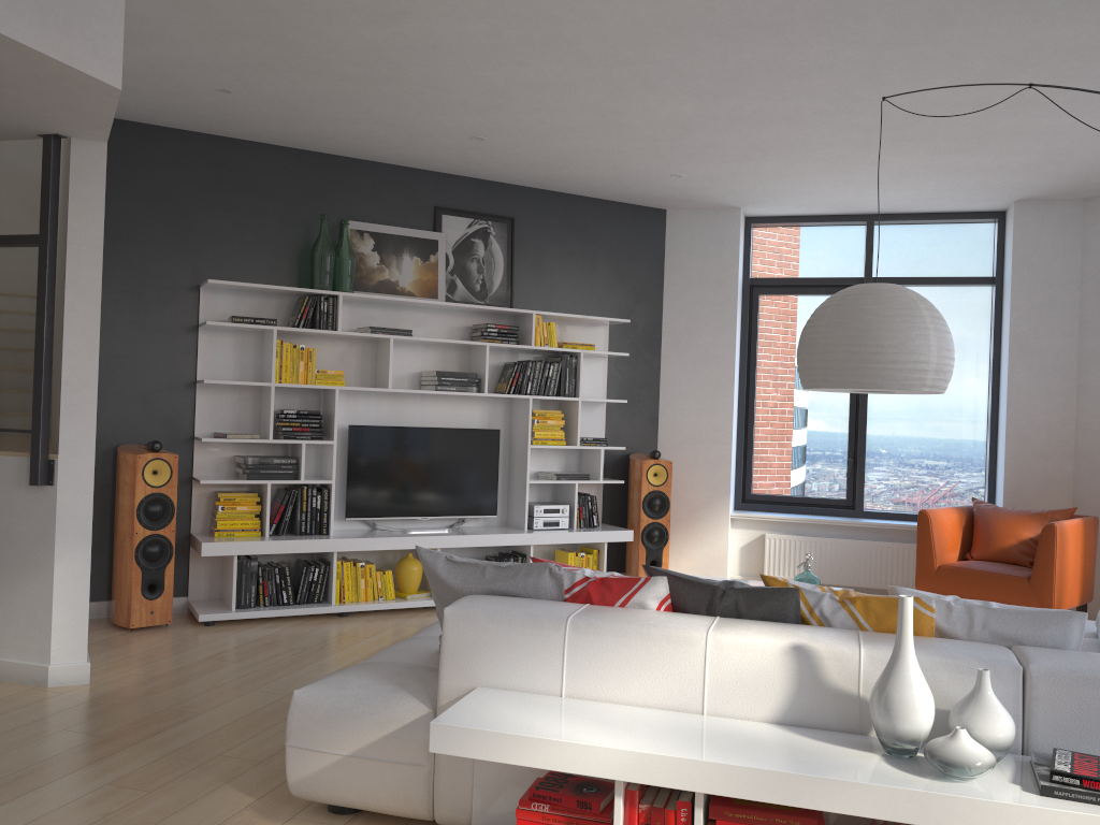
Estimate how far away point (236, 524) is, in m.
5.912
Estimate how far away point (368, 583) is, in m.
6.154
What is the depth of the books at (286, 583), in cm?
597.0
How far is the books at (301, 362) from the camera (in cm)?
608.6
